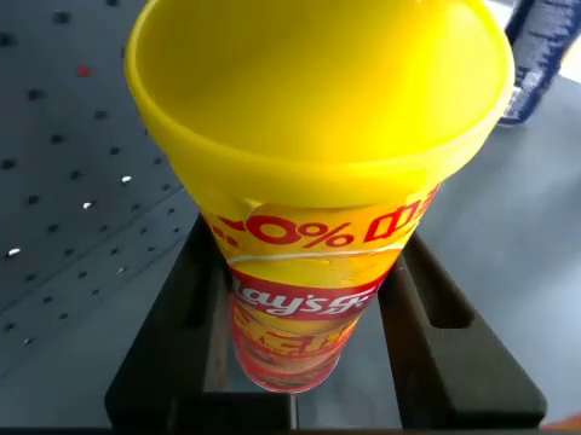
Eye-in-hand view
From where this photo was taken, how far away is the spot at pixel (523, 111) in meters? 0.393 meters.
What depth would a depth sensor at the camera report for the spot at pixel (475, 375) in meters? 0.071 meters.
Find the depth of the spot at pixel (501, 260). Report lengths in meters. 0.312 meters.
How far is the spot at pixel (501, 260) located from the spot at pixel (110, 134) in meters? 0.297 meters.
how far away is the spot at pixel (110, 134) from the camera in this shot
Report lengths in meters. 0.233 meters.
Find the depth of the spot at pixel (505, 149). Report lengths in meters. 0.403 meters.
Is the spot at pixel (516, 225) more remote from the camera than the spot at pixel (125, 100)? Yes.
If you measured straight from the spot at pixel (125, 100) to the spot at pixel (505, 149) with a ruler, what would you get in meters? 0.358 meters.
